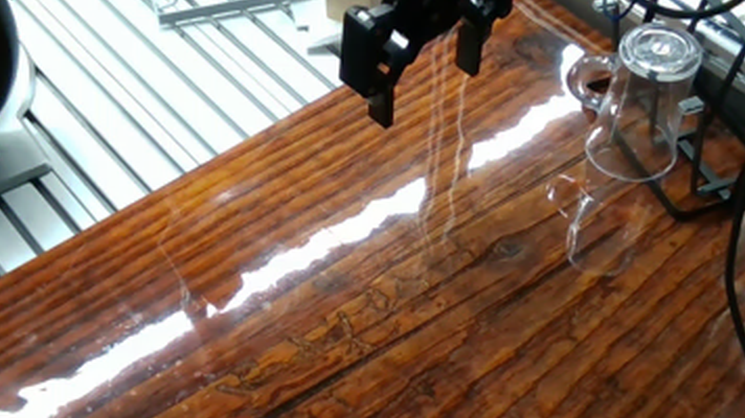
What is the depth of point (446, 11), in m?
0.68
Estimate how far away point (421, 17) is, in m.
0.66
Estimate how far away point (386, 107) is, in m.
0.70
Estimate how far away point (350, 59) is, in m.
0.67
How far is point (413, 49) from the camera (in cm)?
67.0
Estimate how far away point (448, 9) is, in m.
0.68
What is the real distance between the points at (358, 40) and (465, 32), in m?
0.12
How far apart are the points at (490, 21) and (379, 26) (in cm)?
12.0
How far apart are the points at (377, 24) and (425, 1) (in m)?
0.04
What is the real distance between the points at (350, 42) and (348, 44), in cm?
0.3
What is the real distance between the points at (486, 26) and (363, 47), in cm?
12.2
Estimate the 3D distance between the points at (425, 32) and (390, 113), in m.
0.07
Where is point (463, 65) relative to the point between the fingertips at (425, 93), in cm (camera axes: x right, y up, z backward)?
3.0, 2.5, -1.8
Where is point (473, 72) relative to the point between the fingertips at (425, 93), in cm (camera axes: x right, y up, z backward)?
3.8, 1.9, -1.1
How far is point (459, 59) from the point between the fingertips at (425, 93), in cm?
4.4
